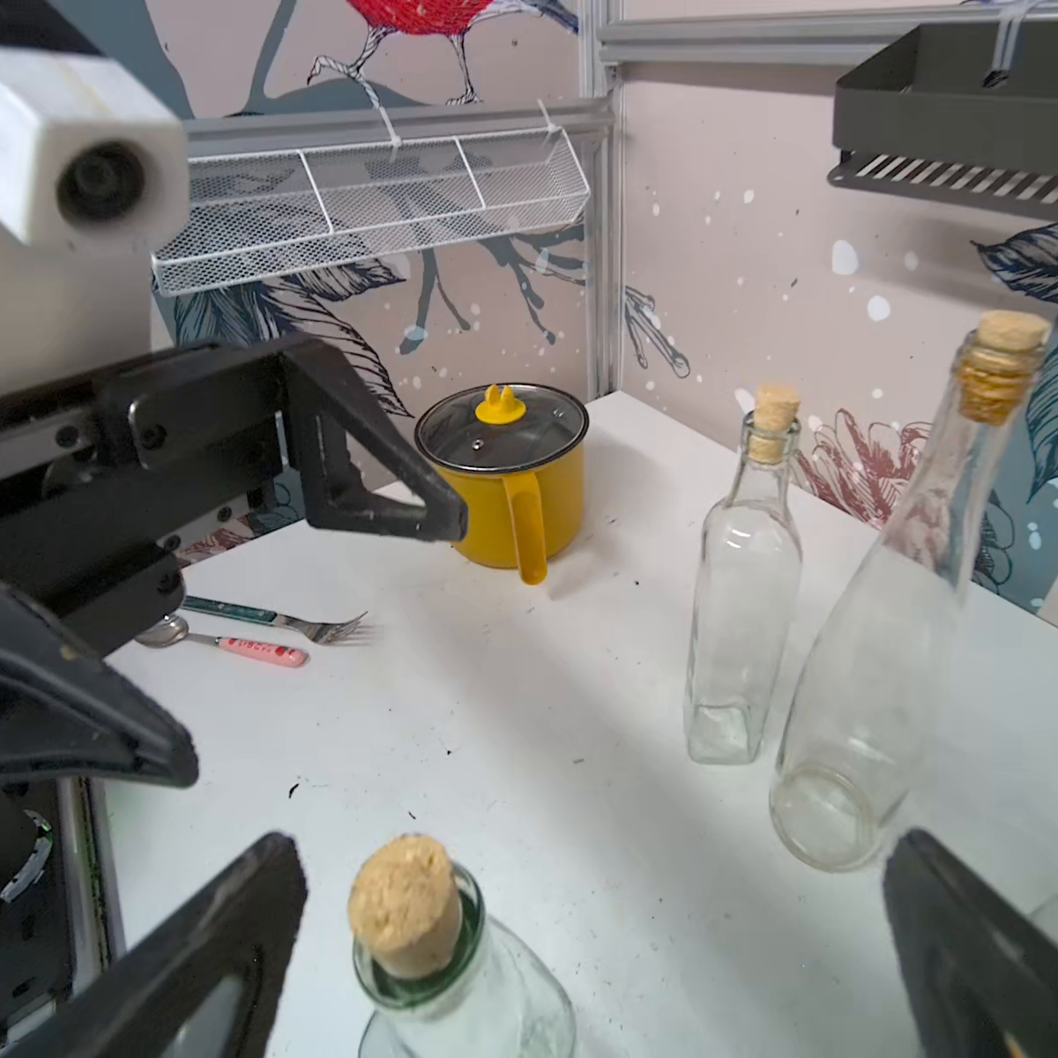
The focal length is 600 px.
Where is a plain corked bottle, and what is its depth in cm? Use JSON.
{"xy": [873, 677], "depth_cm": 28.2}
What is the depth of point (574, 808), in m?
0.426
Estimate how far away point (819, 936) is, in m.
0.364
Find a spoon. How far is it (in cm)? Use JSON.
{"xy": [261, 651], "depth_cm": 52.9}
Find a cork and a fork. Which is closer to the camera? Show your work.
Cork: at (402, 905), depth ≈ 12.4 cm
Fork: at (326, 633), depth ≈ 55.3 cm
Depths: 12.4 < 55.3
Answer: cork
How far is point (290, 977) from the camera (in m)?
0.351
